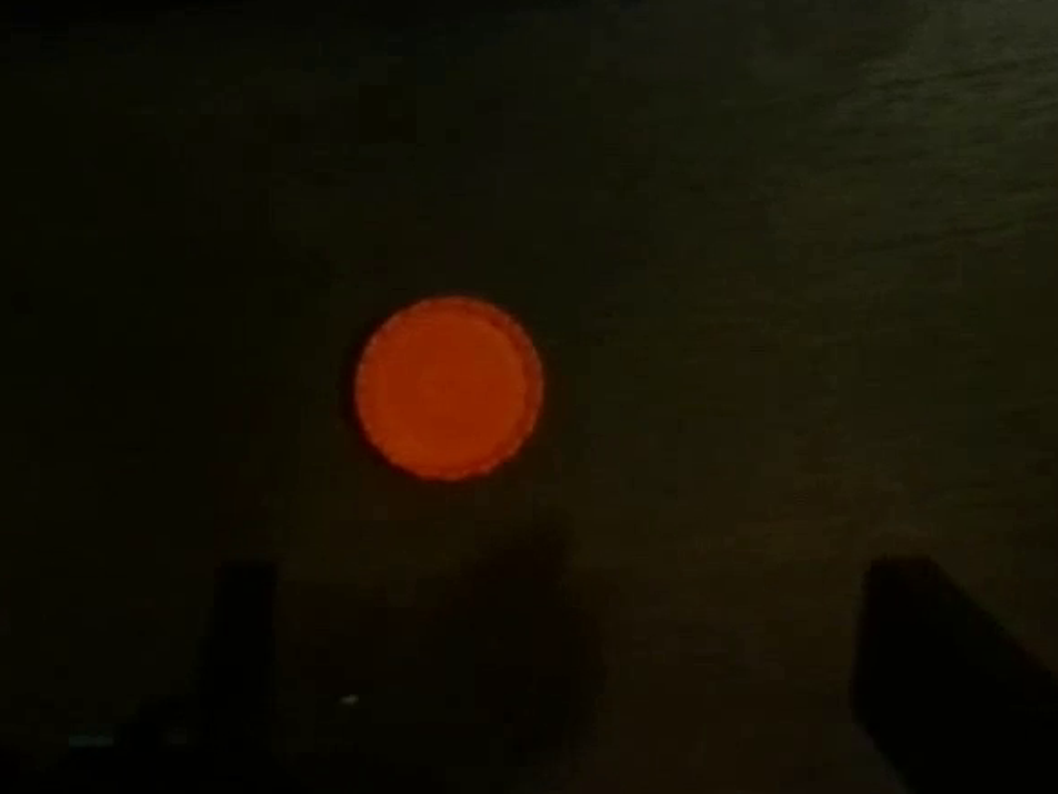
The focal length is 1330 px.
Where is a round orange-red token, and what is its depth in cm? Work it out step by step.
Position in the image: (446, 377)
Edges: (354, 387), (542, 387)
Size in pixels = 542 - 354 = 188 px
True size ~ 3.2 cm
Depth = focal length * true size / size in pixels = 1330 * 3.2 / 188 = 22.6 cm
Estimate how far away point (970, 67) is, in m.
0.215
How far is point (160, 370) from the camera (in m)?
0.239
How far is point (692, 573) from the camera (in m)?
0.248
